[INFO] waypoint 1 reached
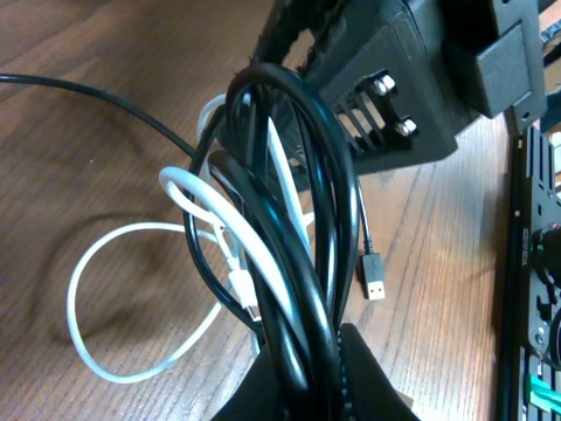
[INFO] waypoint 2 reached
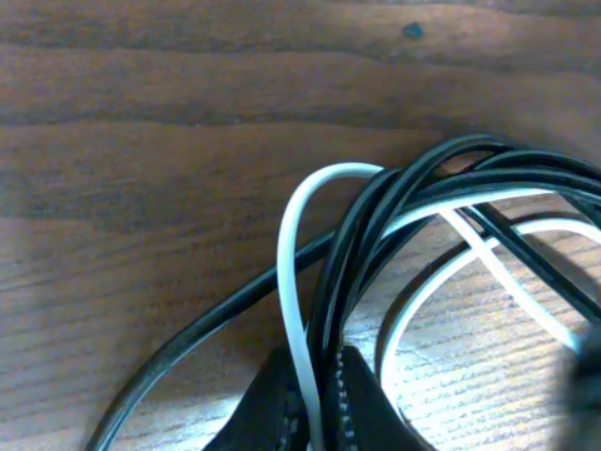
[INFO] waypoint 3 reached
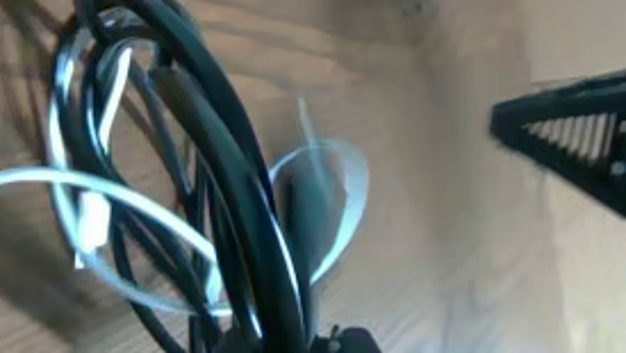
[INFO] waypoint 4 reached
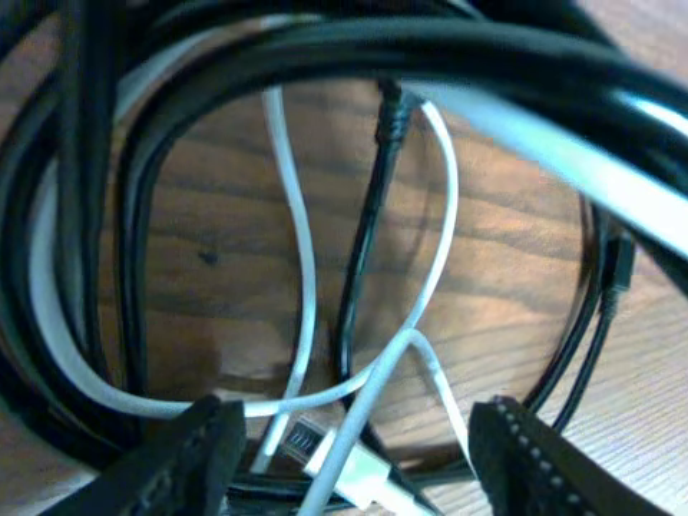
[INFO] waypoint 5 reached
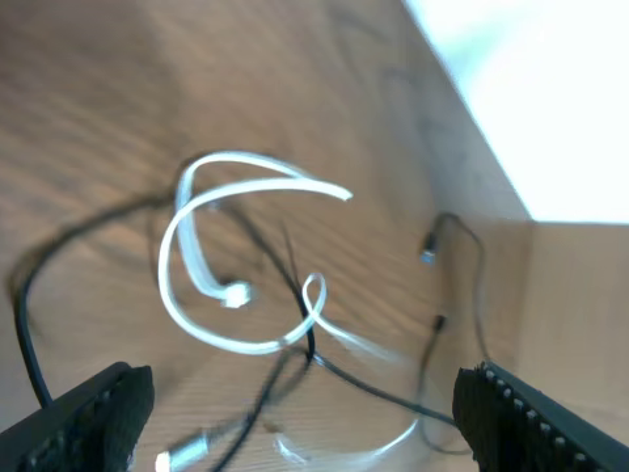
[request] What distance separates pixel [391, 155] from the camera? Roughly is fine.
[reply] 18 inches
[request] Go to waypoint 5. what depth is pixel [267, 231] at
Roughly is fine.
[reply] 12 inches
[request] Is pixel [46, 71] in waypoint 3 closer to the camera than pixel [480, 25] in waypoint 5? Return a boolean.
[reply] true
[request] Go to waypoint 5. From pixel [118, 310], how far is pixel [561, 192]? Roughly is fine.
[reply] 36 inches
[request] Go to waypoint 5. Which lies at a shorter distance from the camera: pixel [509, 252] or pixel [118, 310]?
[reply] pixel [118, 310]
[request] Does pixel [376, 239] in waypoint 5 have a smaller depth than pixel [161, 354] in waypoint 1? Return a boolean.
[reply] false
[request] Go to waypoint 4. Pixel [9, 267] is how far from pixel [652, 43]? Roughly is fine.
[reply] 10 inches
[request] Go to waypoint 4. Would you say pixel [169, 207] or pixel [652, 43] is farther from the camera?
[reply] pixel [652, 43]
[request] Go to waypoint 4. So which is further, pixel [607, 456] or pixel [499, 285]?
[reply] pixel [607, 456]
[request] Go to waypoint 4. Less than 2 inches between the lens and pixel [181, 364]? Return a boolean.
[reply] false
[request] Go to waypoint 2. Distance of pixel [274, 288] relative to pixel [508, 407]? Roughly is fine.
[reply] 3 inches
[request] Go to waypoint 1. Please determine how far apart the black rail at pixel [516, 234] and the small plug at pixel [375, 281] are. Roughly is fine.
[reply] 8 inches
